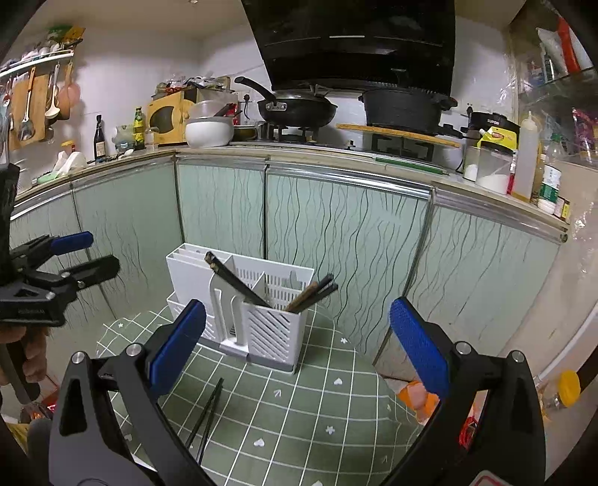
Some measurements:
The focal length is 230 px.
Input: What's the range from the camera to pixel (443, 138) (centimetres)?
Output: 64.2 centimetres
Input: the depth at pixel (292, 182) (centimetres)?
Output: 60.8 centimetres
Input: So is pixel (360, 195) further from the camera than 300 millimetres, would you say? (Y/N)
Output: Y
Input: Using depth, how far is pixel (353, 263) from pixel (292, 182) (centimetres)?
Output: 27.4 centimetres
